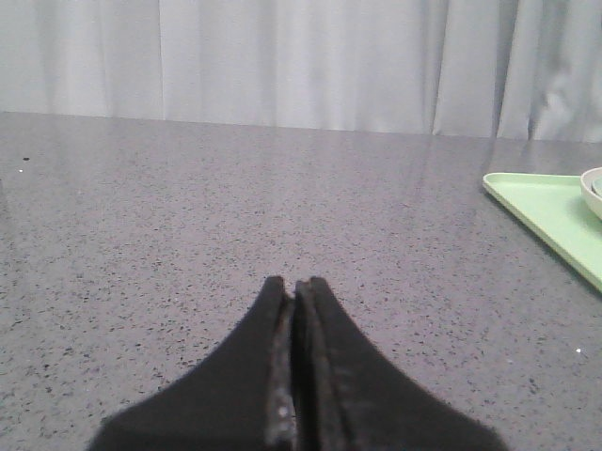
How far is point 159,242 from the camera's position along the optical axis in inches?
13.91

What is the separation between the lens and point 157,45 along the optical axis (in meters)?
0.711

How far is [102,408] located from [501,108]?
72.0cm

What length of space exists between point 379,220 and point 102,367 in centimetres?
26.2

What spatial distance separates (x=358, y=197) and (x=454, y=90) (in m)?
0.360

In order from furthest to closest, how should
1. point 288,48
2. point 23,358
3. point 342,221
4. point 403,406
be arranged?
1. point 288,48
2. point 342,221
3. point 23,358
4. point 403,406

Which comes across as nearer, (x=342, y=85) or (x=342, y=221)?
(x=342, y=221)

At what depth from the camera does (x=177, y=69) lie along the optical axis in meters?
0.724

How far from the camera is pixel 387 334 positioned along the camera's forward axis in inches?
10.36

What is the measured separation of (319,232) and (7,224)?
24.8cm

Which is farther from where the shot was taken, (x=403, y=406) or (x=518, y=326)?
(x=518, y=326)

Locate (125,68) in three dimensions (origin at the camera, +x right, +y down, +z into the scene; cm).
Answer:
(-27.4, -21.3, 72.4)

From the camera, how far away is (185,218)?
0.399 m

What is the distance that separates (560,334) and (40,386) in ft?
0.910

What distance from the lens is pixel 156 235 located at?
14.37 inches

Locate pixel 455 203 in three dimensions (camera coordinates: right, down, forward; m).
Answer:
(0.156, -0.001, 0.469)

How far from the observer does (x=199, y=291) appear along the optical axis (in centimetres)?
29.4

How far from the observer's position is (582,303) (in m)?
0.305

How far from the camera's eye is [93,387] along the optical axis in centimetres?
21.5

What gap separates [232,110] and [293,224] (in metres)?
0.404

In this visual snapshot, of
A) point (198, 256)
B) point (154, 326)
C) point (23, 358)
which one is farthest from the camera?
point (198, 256)

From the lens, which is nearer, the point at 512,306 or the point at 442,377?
the point at 442,377

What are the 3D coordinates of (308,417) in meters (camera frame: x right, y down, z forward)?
(0.001, 0.040, 0.086)
